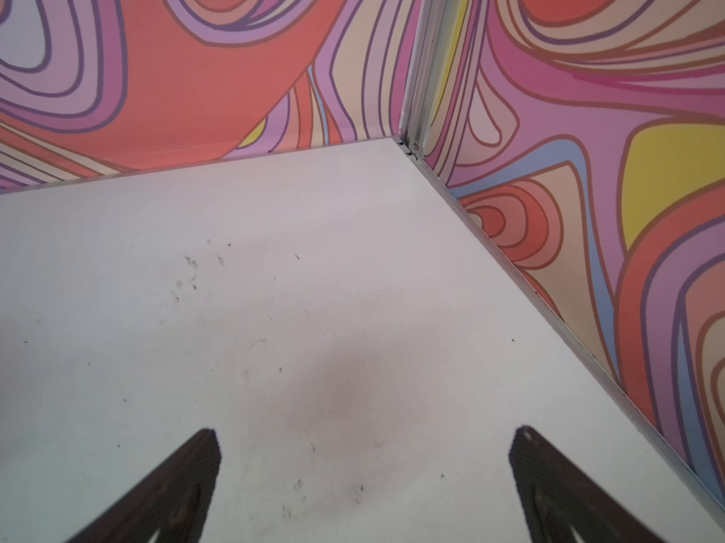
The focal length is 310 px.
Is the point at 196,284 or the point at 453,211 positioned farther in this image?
the point at 453,211

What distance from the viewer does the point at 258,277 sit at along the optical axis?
296 millimetres

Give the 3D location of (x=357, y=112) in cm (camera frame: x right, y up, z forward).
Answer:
(-0.9, 23.0, 47.0)

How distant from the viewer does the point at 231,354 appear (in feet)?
0.811

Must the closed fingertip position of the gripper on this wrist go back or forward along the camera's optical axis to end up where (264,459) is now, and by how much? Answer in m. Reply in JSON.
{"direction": "forward", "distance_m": 0.112}

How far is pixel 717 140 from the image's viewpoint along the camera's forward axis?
0.205m

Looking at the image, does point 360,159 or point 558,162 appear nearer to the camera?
point 558,162

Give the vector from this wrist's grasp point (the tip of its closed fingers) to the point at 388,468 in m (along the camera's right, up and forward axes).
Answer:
(0.018, -0.077, 0.114)

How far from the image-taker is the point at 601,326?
1.024ft

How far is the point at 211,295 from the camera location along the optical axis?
0.279m

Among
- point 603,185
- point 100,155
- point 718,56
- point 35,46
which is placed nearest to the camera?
point 718,56

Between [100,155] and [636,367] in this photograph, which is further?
[100,155]

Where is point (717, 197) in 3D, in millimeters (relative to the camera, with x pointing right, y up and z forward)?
(249, 49, 212)

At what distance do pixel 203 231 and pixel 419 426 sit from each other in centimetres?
27.7

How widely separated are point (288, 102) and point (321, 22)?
98 millimetres

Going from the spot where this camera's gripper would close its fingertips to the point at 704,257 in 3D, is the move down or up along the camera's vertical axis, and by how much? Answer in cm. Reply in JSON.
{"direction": "up", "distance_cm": 6.0}

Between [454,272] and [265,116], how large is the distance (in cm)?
32.4

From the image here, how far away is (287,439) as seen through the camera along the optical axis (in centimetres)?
21.4

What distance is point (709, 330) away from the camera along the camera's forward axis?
233mm

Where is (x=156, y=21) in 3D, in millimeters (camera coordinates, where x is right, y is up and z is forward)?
(-215, 245, 318)

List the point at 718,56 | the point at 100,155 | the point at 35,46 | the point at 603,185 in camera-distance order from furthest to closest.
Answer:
the point at 100,155
the point at 35,46
the point at 603,185
the point at 718,56

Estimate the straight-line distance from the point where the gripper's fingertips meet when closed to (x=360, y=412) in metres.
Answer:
0.143

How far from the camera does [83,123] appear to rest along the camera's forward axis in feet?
1.153

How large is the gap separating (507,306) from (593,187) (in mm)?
132

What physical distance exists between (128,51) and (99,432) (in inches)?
13.85

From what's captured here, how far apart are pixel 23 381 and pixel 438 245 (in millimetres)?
367

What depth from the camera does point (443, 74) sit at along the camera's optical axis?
1.438 feet
